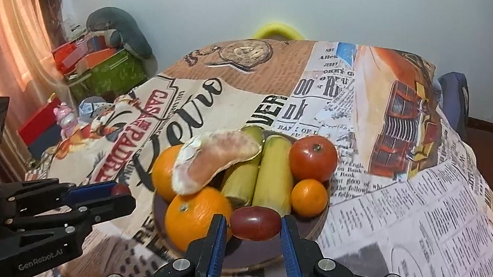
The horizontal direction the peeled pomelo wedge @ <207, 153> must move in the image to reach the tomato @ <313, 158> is right.
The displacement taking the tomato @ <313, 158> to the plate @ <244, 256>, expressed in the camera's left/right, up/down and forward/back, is 2 inches left, 3 inches down and 1 inch back.
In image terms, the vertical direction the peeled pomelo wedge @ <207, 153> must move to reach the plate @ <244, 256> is down.
